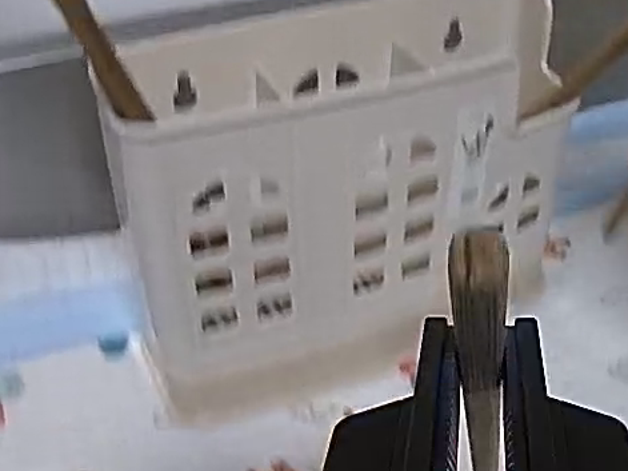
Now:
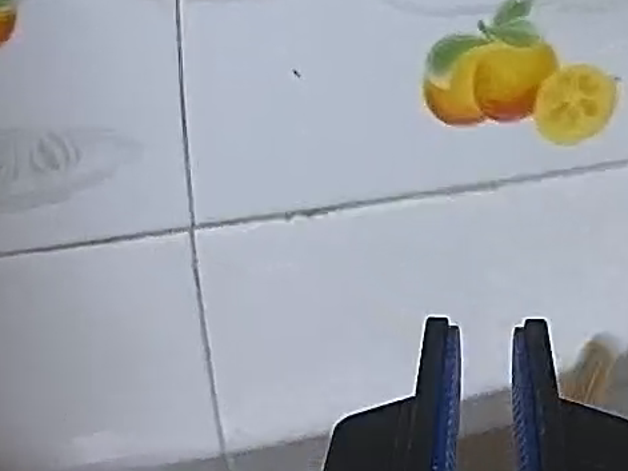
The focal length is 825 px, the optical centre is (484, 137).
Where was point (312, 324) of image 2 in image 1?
out of view
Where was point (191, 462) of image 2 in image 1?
[42, 38]
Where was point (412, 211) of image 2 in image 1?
out of view
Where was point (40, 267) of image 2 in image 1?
out of view
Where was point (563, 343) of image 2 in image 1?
out of view
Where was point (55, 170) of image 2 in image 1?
out of view
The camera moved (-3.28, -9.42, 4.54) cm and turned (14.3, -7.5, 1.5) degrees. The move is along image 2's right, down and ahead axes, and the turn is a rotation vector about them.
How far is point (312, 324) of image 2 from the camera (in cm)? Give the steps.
Match in image 1: out of view, so can't triangulate
Estimated depth ~ 34.2 cm
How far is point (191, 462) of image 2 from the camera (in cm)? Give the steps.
Match in image 1: (42, 38)
Lens distortion: too large to triangulate
Estimated depth ~ 32.6 cm
